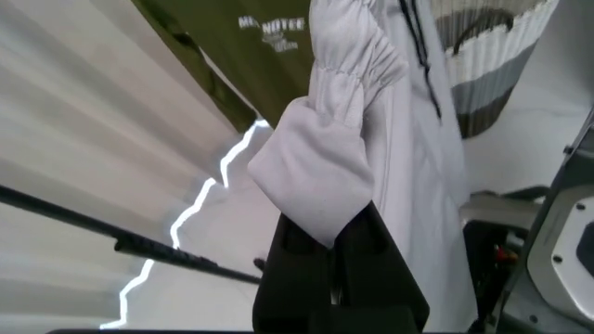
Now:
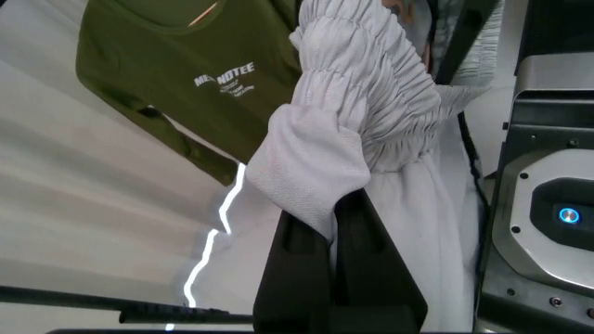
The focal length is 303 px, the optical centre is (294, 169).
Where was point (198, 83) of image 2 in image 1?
[241, 23]
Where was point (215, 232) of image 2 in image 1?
[213, 182]
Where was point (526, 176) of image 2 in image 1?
[583, 208]
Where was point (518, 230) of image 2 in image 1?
[559, 260]
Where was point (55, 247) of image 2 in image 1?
[55, 159]
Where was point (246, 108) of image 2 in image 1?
[283, 66]
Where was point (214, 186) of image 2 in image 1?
[224, 134]
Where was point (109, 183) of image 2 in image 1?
[119, 108]
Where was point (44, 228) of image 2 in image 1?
[47, 138]
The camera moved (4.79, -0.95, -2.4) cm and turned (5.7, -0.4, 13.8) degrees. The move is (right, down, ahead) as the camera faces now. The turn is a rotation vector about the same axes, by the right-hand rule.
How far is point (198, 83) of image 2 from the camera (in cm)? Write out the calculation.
In image 1: (241, 23)
Lens distortion: small
With the camera's turn undone = (241, 23) rotated by (-5.7, 0.4, -13.8) degrees = (217, 74)
Shift in x = 217 - 198 = 19 px
Pixels from centre = 217 - 294 = -77 px
Depth = (focal length * move right - pixels from centre * move ahead) / shift = (303 * 4.79 - (-77) * (-2.4)) / 19 = (1451.37 - 184.8) / 19 = 1266.57 / 19 = 66.7 cm
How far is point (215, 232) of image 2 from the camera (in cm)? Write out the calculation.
In image 1: (213, 182)
Lens distortion: small
With the camera's turn undone = (213, 182) rotated by (-5.7, 0.4, -13.8) degrees = (223, 231)
Shift in x = 223 - 215 = 8 px, too small to triangulate
Depth by eye ~ 158.2 cm
